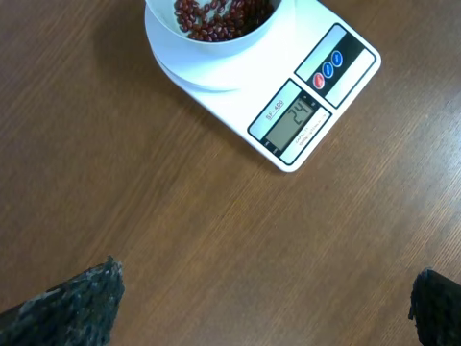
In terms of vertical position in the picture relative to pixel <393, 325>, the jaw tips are further up.
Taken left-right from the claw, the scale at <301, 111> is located 1.1 inches to the right.
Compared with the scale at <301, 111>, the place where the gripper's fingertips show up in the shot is lower.
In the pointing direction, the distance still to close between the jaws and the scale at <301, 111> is 9.1 inches.
